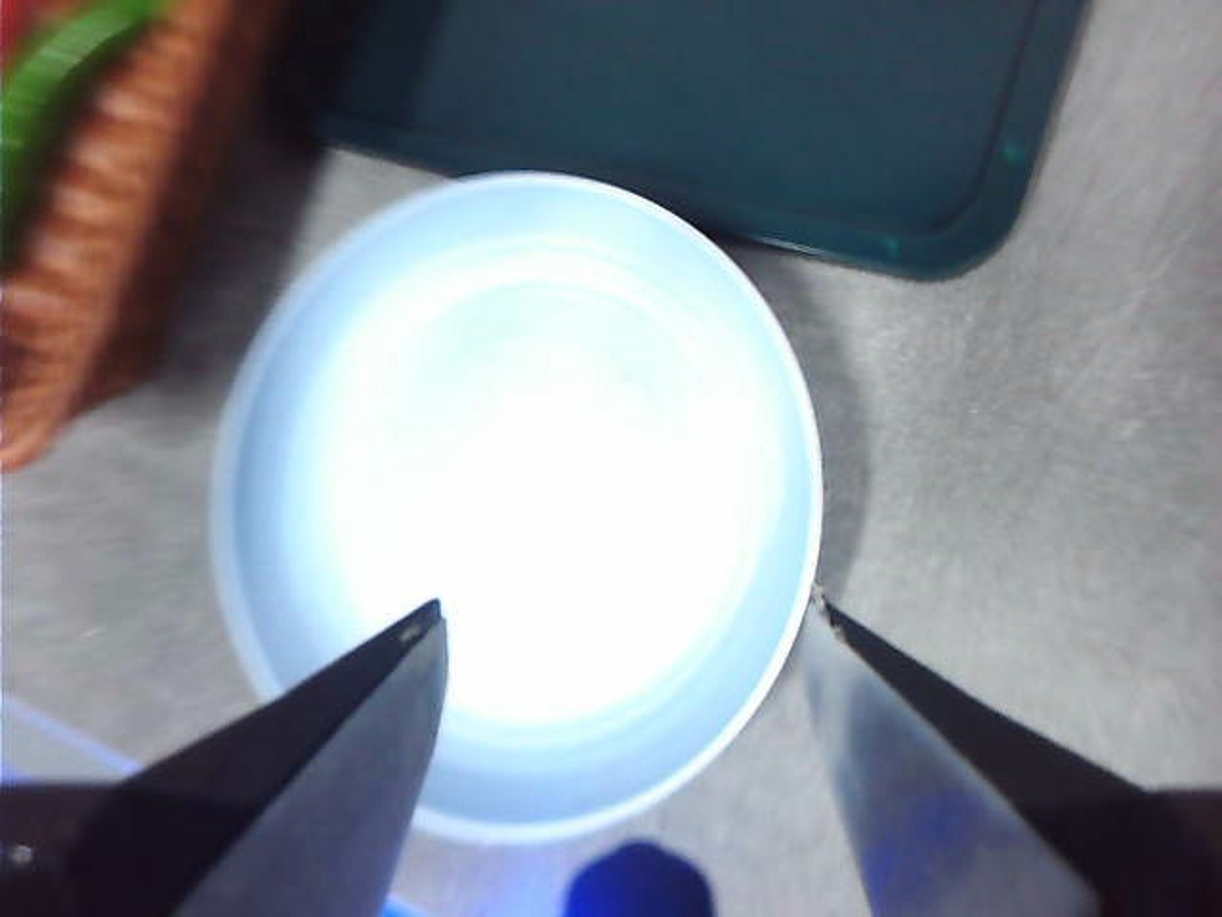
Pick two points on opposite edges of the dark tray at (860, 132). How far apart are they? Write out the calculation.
Real size: about 23.8 cm
Edges: (329, 138), (1041, 138)
Size in pixels = 1041 - 329 = 712 px
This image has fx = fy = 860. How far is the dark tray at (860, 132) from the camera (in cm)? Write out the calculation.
Depth = focal length * real size / size in pixels = 860 * 23.8 / 712 = 28.7 cm
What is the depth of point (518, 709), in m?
0.279
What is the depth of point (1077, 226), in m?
0.247
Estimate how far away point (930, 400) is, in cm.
25.4
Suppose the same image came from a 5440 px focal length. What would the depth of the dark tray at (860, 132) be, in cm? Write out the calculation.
Depth = focal length * real size / size in pixels = 5440 * 23.8 / 712 = 181.8 cm
